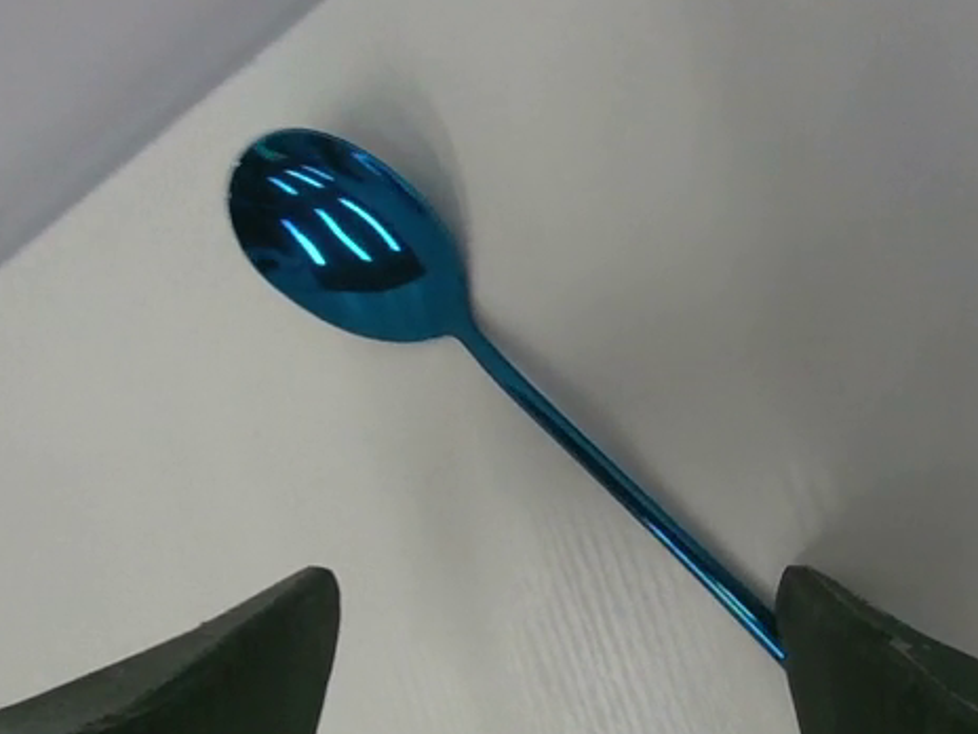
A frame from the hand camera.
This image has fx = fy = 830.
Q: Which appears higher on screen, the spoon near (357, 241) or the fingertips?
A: The spoon near (357, 241).
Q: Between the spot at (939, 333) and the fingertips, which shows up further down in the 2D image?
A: The fingertips.
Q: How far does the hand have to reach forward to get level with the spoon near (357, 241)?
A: About 6.3 centimetres.
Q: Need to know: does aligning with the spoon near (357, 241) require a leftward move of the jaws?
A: Yes
